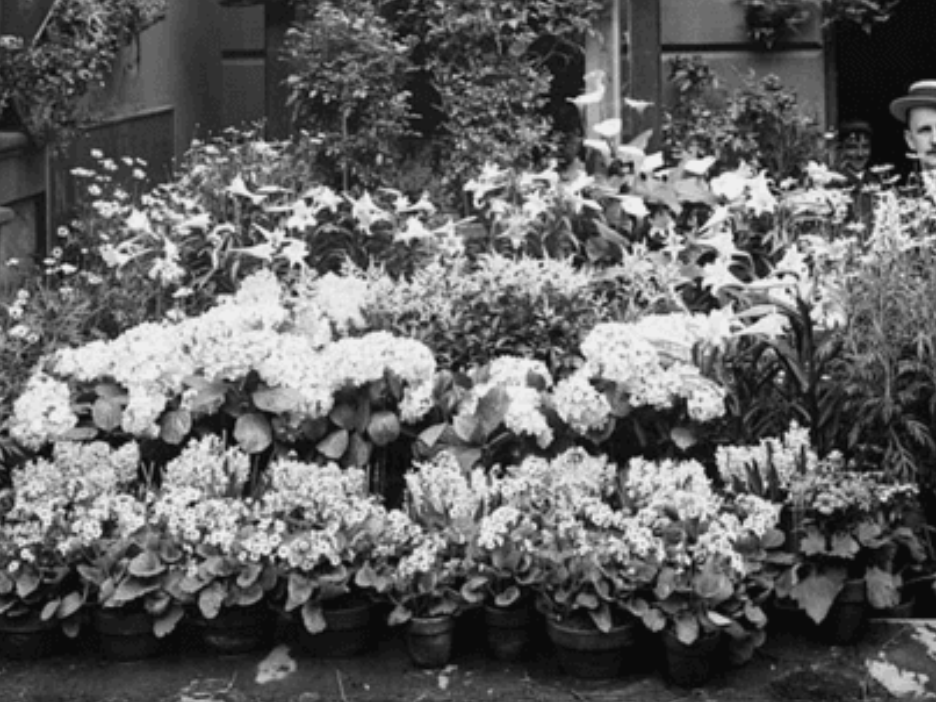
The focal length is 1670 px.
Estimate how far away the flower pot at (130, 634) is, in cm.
489.5
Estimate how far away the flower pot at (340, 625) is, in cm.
489.5
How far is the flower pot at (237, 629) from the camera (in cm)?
492.6
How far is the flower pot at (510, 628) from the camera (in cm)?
485.5
